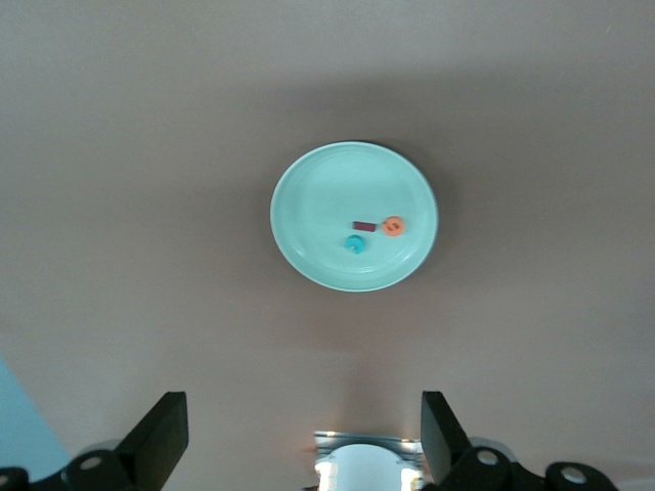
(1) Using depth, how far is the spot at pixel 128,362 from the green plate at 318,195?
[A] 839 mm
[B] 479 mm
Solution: B
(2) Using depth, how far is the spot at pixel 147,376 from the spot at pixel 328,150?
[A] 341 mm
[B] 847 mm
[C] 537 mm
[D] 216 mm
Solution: C
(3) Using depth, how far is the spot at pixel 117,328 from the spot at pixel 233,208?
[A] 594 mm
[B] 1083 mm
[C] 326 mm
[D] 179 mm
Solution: C
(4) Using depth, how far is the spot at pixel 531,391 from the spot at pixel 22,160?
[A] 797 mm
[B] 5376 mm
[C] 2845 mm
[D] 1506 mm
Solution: A
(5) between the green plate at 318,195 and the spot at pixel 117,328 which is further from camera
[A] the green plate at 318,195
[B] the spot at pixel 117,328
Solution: B
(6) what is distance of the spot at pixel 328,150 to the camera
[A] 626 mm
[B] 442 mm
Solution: B
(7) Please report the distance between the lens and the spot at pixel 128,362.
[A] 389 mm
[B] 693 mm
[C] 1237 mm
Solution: B
